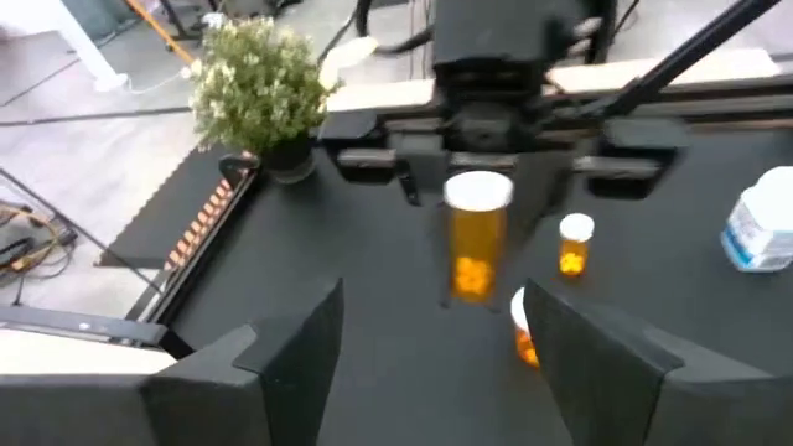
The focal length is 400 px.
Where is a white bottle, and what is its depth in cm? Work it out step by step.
Pixel: (758, 231)
Opposite edges: (757, 183), (757, 271)
Apparent span = 271 - 183 = 88 px
Real span: about 7.8 cm
Distance from the camera = focal length * real span / apparent span = 400 * 7.8 / 88 = 35.5 cm
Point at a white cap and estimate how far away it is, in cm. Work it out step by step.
Pixel: (477, 191)
Opposite edges: (444, 191), (512, 191)
Apparent span = 512 - 444 = 68 px
Real span: about 2.9 cm
Distance from the camera = focal length * real span / apparent span = 400 * 2.9 / 68 = 17.1 cm
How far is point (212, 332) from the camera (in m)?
0.443
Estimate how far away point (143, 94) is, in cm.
327.4
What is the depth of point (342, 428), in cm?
34.1
